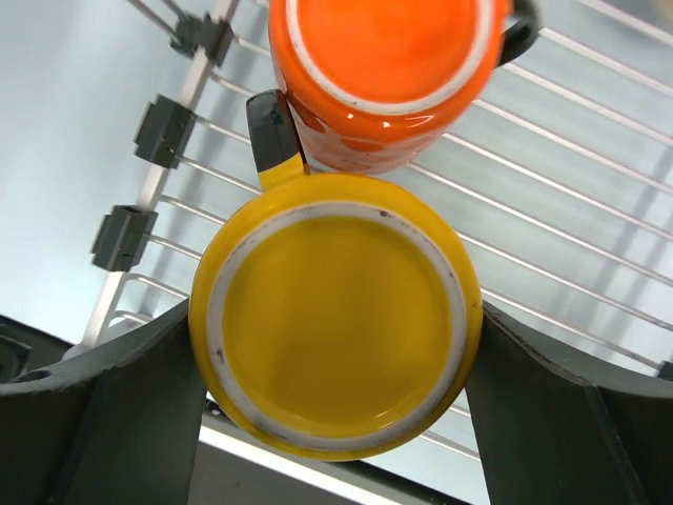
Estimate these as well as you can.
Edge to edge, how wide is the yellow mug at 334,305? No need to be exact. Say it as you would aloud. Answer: seventy-seven millimetres
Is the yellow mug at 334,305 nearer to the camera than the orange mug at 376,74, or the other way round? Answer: the yellow mug
